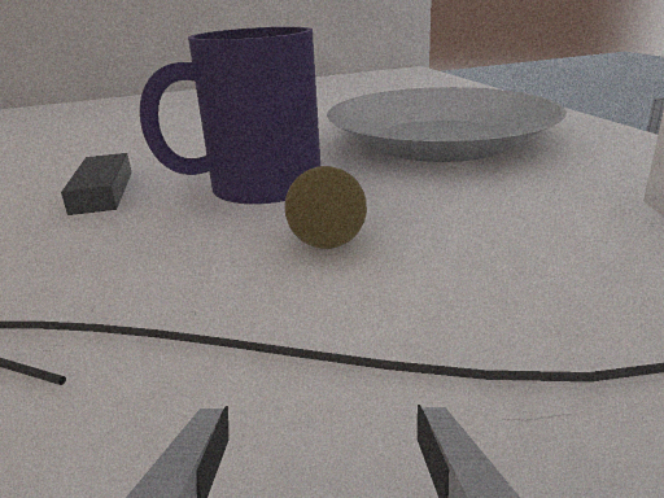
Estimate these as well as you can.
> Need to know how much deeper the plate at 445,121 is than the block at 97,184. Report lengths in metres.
Something like 0.140 m.
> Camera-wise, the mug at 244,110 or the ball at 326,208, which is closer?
the ball
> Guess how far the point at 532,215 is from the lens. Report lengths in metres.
Roughly 0.291 m.
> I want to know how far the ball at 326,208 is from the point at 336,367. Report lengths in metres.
My estimate is 0.082 m.
